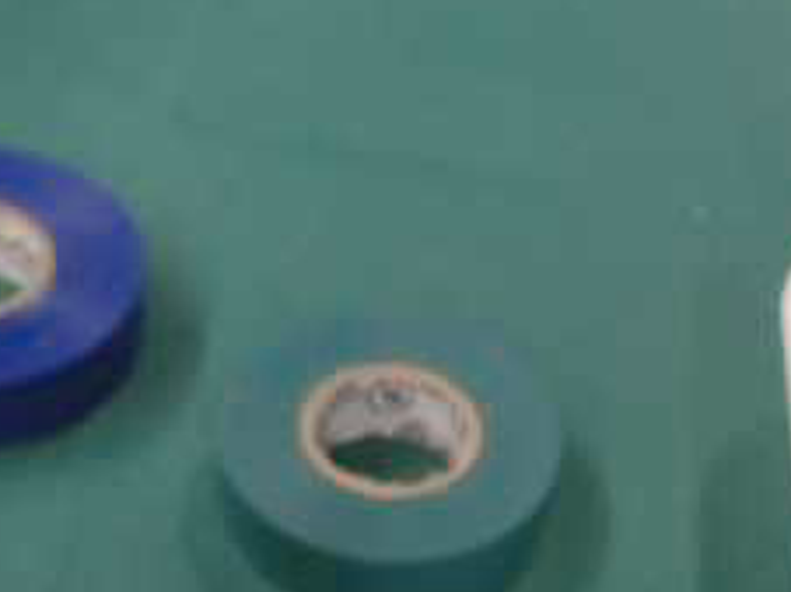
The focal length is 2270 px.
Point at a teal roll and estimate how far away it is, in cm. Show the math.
Pixel: (386, 446)
Opposite edges: (220, 461), (556, 477)
Span in pixels = sqrt((556 - 220)^2 + (477 - 461)^2) = 336 px
Actual span: about 6.7 cm
Depth = focal length * actual span / span in pixels = 2270 * 6.7 / 336 = 45.3 cm
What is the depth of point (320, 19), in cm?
57.6
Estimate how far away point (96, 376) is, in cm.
47.1
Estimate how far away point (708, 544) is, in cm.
47.9
